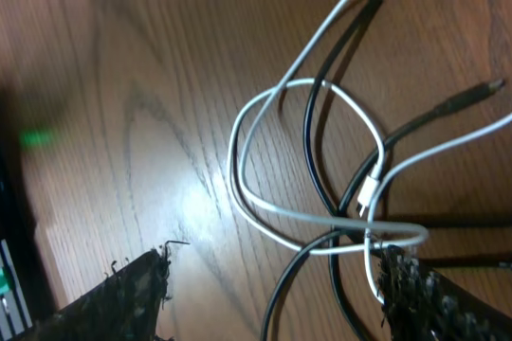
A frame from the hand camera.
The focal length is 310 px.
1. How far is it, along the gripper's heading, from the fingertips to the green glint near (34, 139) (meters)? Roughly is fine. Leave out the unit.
0.20
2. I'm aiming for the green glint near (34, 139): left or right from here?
left
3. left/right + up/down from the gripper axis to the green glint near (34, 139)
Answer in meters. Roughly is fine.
0.21 to the left; 0.02 down
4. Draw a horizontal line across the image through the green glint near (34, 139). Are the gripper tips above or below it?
below
